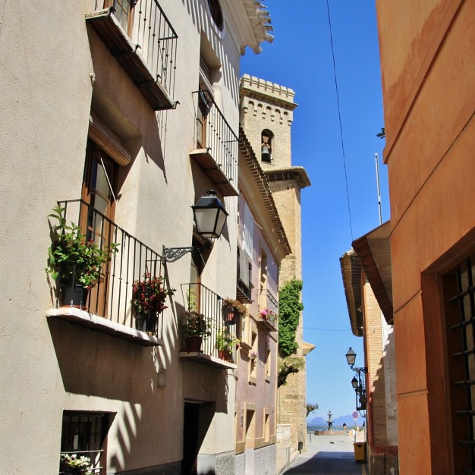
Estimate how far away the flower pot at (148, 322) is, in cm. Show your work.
Edges: (135, 323), (158, 323)
True span ≈ 27.1 cm
Span in the image = 158 − 135 = 23 px
Focal length ≈ 610 px
Depth = focal length × true span / span in the image = 610 × 27.1 / 23 = 718.7 cm
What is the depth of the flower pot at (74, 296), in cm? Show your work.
Edges: (60, 296), (87, 296)
True span ≈ 25.3 cm
Span in the image = 87 − 60 = 27 px
Depth = focal length × true span / span in the image = 610 × 25.3 / 27 = 571.6 cm
